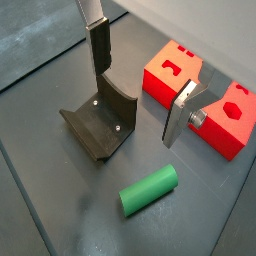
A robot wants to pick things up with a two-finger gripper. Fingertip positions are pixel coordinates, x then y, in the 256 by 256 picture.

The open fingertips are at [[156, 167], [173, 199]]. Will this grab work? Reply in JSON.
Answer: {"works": true}

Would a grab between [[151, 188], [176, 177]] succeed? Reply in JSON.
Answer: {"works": false, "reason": "finger_hits_object"}

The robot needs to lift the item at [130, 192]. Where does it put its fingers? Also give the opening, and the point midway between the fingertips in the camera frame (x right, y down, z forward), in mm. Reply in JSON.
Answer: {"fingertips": [[141, 174], [155, 211]], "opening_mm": 53, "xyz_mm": [41, 85, 276]}

